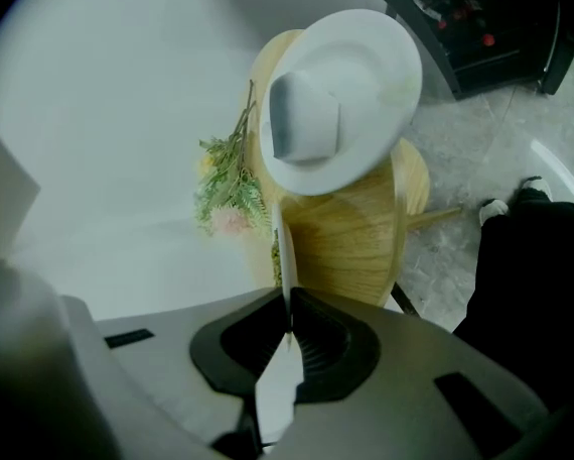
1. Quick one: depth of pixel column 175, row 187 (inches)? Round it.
22 in
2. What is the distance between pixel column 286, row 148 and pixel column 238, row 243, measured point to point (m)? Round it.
0.65 m
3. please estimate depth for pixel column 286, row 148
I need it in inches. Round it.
4 in
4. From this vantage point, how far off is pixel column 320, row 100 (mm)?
70 mm
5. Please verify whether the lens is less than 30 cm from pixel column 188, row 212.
no
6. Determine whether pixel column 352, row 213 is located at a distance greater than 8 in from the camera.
no
